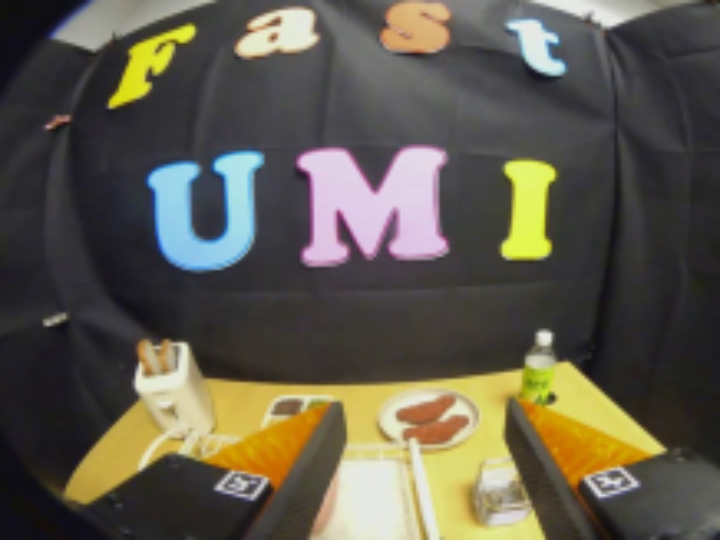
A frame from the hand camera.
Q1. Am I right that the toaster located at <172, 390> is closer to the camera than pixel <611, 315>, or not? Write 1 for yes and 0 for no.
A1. 1

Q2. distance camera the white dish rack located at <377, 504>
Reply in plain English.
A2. Roughly 362 millimeters from the viewpoint.

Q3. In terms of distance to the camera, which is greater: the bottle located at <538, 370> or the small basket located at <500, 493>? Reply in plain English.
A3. The bottle is farther.

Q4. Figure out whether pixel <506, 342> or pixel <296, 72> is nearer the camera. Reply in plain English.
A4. Pixel <296, 72>, by the look of it.

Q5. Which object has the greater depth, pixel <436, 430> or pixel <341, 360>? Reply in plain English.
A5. It's pixel <341, 360>.

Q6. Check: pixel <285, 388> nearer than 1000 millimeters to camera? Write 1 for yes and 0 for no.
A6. 1

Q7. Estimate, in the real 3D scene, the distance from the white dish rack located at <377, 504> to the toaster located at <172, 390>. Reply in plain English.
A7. Roughly 405 millimeters.

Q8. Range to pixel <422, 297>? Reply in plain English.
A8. About 774 millimeters.

